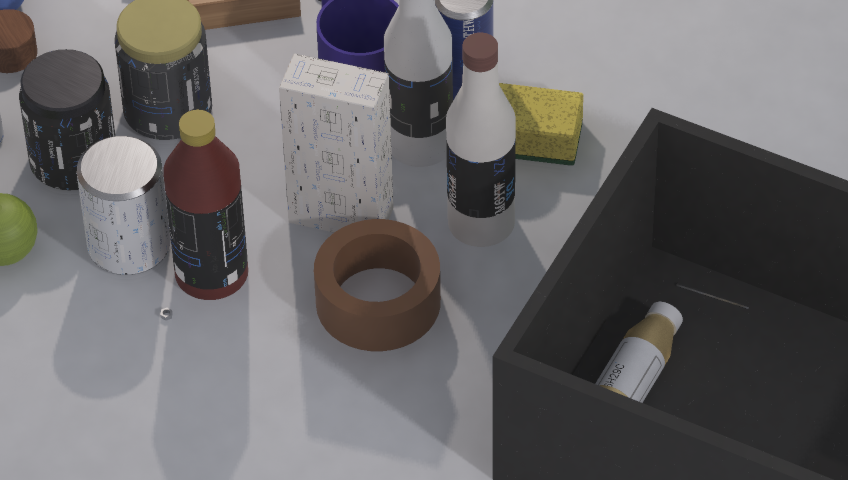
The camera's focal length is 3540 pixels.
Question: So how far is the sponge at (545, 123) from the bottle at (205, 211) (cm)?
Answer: 35 centimetres.

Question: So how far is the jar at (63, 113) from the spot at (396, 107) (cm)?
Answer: 30 centimetres.

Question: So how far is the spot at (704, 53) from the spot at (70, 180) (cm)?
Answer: 60 centimetres.

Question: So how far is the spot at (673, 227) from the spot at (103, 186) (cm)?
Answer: 50 centimetres.

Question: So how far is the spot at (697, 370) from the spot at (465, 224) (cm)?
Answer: 25 centimetres.

